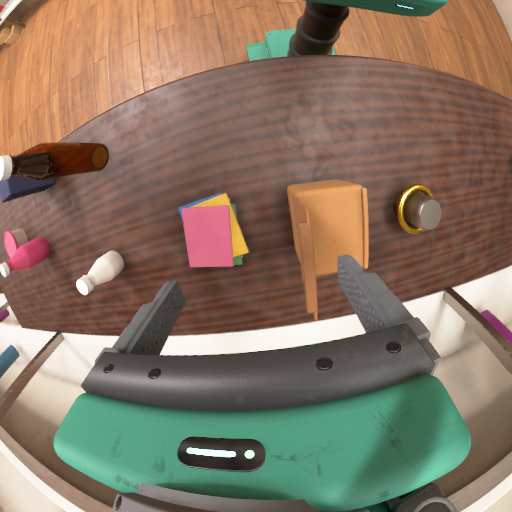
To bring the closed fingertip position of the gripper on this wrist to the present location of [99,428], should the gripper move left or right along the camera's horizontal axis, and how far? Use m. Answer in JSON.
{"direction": "left", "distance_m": 0.043}

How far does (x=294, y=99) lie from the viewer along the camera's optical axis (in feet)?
1.080

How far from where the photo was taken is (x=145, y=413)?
0.143ft

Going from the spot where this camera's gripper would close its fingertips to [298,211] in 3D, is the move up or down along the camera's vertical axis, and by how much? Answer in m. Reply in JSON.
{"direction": "up", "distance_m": 0.067}

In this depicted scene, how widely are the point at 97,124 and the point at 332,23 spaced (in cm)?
64.5

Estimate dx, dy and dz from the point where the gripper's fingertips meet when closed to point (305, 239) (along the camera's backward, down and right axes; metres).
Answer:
(-0.049, -0.033, 0.044)

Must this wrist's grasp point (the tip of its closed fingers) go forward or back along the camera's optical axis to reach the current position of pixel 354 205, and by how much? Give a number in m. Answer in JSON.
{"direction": "forward", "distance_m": 0.131}

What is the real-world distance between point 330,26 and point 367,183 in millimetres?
496

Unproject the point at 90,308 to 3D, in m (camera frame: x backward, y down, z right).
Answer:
(-0.528, 0.155, -0.489)

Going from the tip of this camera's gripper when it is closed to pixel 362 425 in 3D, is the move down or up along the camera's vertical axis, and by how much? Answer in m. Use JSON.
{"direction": "down", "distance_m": 0.018}

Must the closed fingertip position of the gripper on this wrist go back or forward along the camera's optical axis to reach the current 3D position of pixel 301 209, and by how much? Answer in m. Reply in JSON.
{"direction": "forward", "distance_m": 0.065}

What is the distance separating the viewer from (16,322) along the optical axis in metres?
1.318

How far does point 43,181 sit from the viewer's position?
0.345 m

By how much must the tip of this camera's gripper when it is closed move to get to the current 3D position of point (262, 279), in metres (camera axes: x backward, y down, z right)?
(-0.314, 0.031, 0.013)

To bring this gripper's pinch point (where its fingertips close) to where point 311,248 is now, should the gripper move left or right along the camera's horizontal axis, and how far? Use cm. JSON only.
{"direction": "right", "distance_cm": 5.1}

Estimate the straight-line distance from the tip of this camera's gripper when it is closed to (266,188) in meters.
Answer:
0.281

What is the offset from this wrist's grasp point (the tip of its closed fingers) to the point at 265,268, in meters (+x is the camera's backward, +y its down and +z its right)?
(-0.304, 0.008, 0.019)

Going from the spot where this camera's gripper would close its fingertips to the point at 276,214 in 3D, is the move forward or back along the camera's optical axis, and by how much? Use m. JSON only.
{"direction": "forward", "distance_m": 0.261}

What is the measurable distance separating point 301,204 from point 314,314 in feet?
0.386

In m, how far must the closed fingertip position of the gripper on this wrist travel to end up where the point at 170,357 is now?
0.093
